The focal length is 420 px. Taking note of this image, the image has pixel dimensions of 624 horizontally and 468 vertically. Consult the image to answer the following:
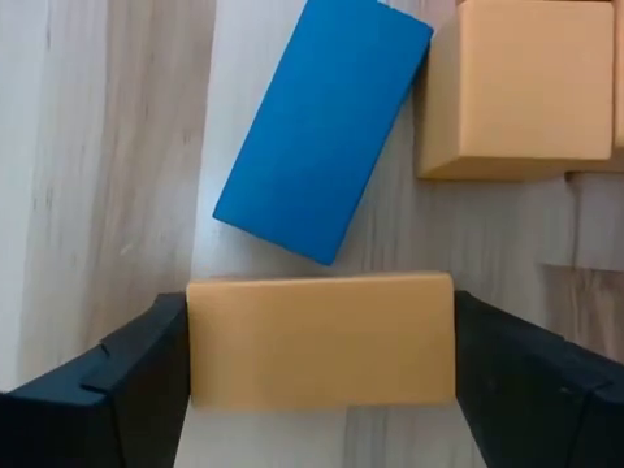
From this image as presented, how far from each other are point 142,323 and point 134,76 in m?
0.067

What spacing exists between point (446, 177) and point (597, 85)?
33mm

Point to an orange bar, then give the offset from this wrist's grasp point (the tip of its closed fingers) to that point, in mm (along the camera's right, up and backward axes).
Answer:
[320,339], offset (1, -3, 17)

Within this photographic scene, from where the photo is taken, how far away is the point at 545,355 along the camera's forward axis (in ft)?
0.239

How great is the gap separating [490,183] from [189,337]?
0.084 metres

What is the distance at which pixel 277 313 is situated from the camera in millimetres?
93

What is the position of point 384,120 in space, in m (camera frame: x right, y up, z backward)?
(0.016, 0.025, -0.096)

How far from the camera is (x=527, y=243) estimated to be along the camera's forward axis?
0.112m

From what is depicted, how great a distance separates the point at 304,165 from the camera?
0.095 metres

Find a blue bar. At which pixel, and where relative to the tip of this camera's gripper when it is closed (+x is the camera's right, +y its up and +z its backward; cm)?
(321, 128), offset (0.1, 4.4, 1.5)

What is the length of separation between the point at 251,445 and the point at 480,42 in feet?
0.351

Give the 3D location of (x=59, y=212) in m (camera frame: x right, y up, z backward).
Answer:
(-0.068, 0.006, -0.108)

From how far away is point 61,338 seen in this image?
4.26 inches

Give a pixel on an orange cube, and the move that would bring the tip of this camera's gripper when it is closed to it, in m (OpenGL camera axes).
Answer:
[514,85], offset (0.037, 0.048, 0.028)

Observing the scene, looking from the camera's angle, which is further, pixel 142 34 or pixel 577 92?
pixel 142 34

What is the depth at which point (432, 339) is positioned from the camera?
0.303 feet

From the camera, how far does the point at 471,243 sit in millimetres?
112

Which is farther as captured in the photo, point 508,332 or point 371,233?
point 371,233

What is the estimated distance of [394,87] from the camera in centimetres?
9.6

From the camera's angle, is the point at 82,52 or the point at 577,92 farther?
the point at 82,52
